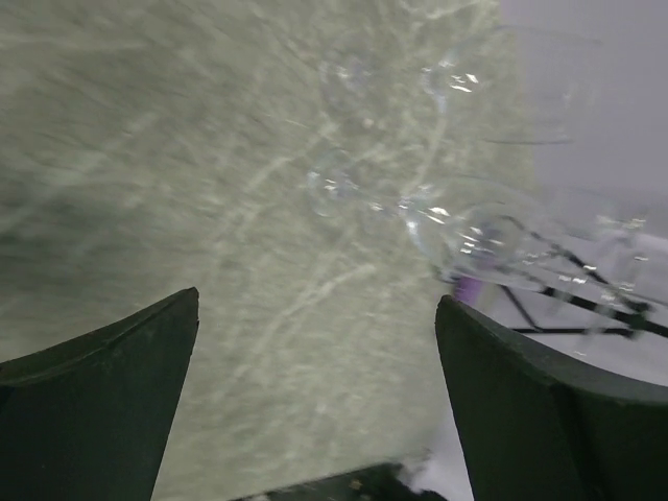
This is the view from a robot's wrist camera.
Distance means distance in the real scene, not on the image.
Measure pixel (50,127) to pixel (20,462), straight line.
Approx. 207 mm.
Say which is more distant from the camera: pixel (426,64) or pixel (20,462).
Pixel (426,64).
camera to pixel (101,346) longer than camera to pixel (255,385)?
Nope.
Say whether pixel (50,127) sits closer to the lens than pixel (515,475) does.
Nope.
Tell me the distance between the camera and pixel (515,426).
Approx. 84 mm.
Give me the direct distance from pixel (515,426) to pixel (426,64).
Approx. 461 mm.
